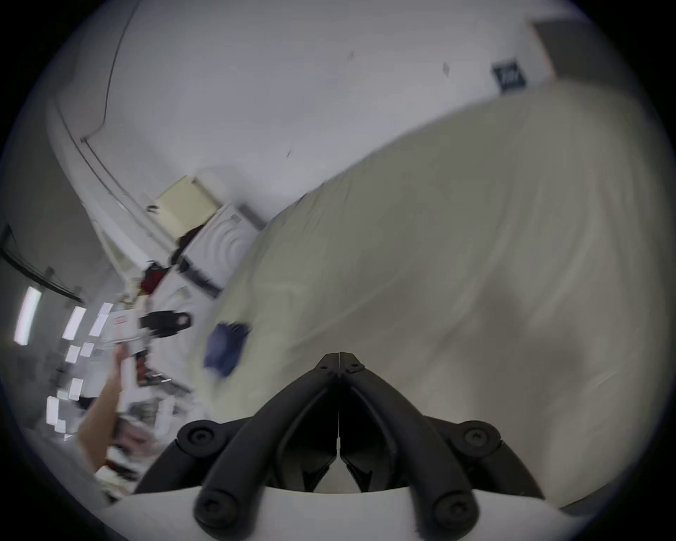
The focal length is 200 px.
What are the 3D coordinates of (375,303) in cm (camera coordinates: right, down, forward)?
(5.7, 5.0, 29.9)

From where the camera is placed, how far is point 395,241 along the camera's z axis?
1.156 ft

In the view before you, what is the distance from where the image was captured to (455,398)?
15.0 cm

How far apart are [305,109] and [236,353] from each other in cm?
115.3

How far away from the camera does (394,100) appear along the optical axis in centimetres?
70.7

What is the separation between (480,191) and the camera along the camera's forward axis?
276mm

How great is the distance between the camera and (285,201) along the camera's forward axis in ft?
4.478

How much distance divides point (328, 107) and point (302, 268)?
34.66 inches

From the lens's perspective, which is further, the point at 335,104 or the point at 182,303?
the point at 182,303

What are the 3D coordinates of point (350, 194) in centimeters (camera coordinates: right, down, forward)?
(4.2, -26.3, 66.0)

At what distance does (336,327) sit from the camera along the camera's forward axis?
1.046ft

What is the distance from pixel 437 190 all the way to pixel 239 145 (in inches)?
51.35

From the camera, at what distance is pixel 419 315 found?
237 mm

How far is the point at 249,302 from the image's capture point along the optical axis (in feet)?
2.123

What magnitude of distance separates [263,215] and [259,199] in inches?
5.85

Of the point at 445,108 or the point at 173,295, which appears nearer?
the point at 445,108

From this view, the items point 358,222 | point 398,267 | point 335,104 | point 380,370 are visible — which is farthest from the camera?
point 335,104

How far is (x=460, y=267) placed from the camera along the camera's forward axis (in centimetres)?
23.5

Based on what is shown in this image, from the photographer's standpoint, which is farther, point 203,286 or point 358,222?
point 203,286

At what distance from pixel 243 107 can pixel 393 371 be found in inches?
55.69

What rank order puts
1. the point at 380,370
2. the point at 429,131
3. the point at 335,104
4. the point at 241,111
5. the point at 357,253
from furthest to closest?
the point at 241,111 → the point at 335,104 → the point at 429,131 → the point at 357,253 → the point at 380,370

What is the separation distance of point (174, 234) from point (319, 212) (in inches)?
53.68

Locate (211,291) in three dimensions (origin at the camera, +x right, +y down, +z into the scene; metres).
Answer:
(-0.823, 0.136, 1.132)
